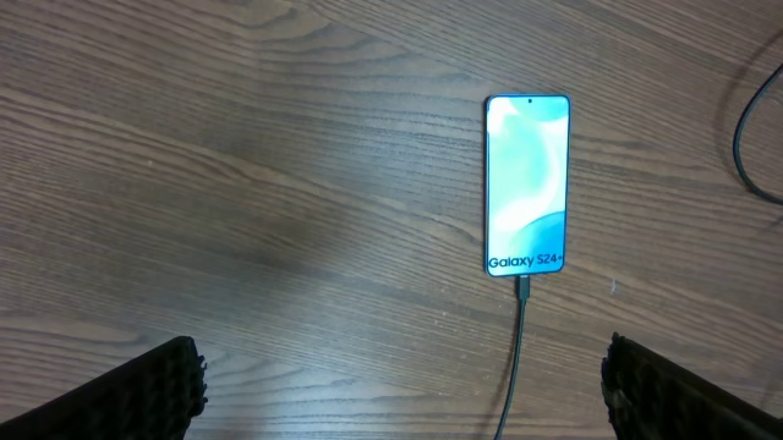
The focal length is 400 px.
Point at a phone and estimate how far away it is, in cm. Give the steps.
Position in the image: (529, 117)
Edges: (527, 94), (527, 274)
Size in pixels = 274 − 94 = 180 px
Physical size ≈ 15.6 cm
Distance = focal length × physical size / size in pixels = 400 × 15.6 / 180 = 34.7 cm
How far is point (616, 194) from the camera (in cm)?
37.0
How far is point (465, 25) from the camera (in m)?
0.323
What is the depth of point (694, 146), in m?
0.374
